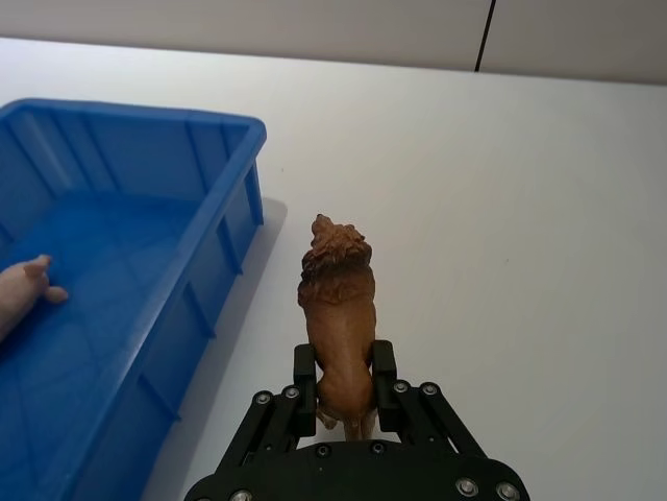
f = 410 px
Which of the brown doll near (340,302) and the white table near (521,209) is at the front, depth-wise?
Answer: the brown doll
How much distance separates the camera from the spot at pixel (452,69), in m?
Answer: 0.47 metres
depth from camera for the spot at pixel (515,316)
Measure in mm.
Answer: 245 millimetres
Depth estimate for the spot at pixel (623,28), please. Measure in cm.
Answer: 41 centimetres
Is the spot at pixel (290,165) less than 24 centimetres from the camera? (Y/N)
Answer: N
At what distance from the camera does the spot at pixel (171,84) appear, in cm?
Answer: 44 centimetres
